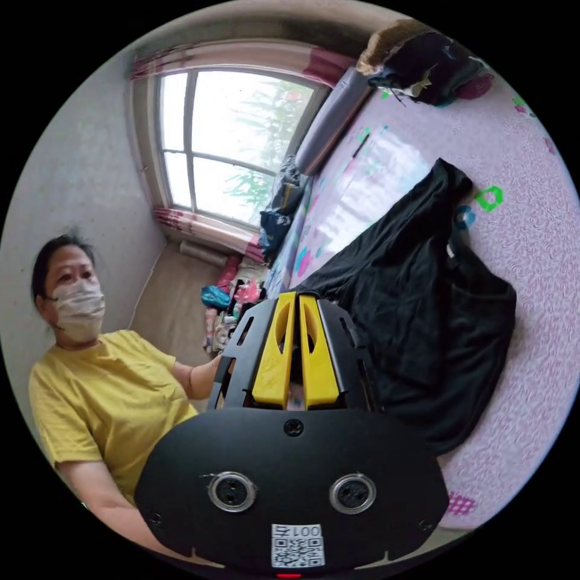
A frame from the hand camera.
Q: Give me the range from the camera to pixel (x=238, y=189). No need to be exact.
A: About 2.0 m.
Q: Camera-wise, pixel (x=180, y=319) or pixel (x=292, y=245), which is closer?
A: Pixel (x=292, y=245).
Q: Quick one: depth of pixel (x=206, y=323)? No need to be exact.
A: About 2.3 m.
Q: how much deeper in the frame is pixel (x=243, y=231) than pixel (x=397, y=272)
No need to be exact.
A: About 2.2 m.
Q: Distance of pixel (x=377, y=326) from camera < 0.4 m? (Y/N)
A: Y.
